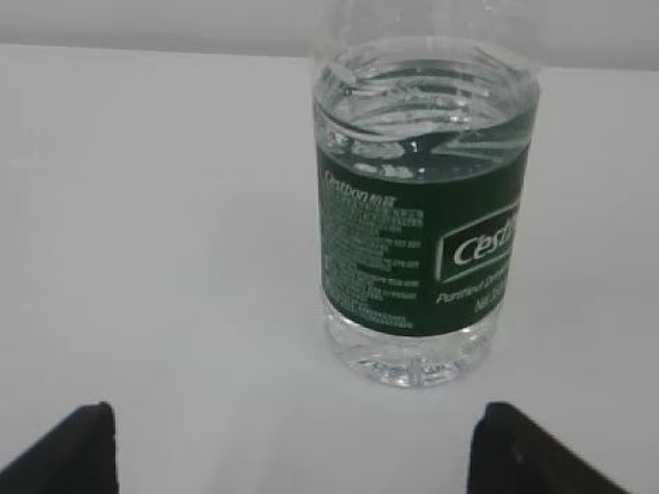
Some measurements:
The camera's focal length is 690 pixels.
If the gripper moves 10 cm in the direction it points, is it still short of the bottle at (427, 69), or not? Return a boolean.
false
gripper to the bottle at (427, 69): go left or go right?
right
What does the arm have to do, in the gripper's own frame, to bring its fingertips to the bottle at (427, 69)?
3.4 cm to the right / 5.3 cm up / 6.8 cm forward
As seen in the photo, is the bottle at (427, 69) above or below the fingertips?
above
